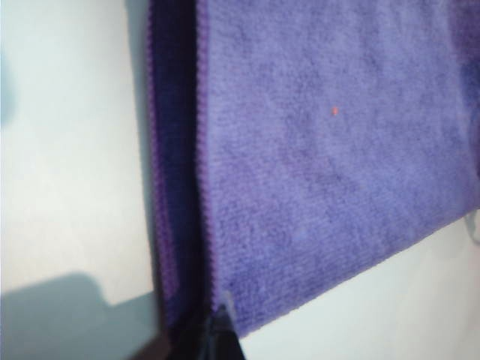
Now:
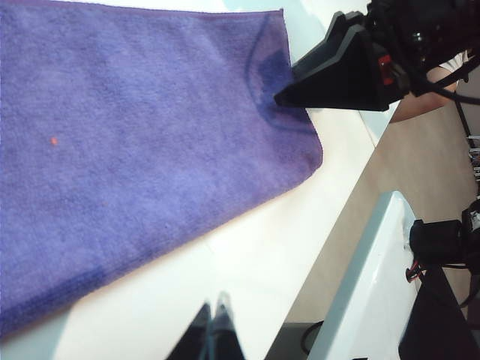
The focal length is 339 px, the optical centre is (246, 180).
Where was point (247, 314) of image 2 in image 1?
out of view
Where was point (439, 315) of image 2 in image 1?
out of view
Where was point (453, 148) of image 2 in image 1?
out of view
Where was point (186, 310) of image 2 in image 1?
out of view
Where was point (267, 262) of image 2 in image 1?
out of view
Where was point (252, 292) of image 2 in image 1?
out of view
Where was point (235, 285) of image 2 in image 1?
out of view
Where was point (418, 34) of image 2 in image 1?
out of view
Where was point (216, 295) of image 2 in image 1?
out of view
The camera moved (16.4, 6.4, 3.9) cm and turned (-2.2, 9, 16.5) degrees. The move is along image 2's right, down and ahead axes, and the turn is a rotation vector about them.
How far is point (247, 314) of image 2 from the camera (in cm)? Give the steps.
In image 1: out of view, so can't triangulate
Depth by eye ≈ 24.3 cm
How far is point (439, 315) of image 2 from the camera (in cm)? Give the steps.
In image 1: out of view, so can't triangulate
Depth by eye ≈ 48.3 cm
